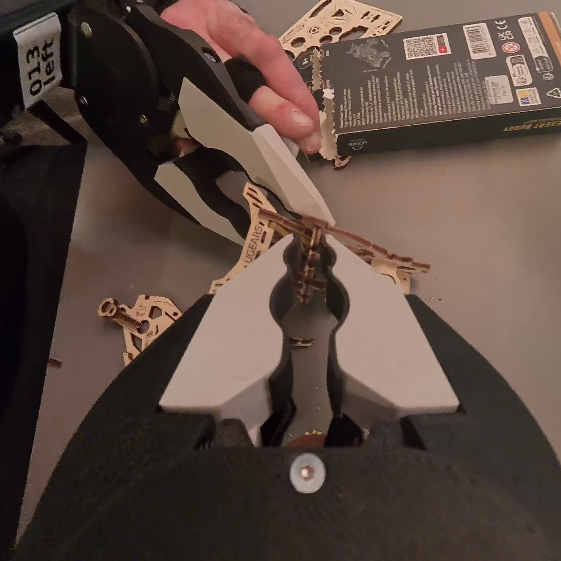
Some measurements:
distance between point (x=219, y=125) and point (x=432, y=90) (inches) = 6
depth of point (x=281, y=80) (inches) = 6
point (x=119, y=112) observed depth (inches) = 7
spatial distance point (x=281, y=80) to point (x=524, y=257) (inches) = 7
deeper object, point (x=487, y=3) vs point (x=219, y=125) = point (x=487, y=3)
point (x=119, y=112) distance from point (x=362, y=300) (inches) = 7
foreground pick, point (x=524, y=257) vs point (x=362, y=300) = point (x=362, y=300)
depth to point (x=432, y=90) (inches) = 7
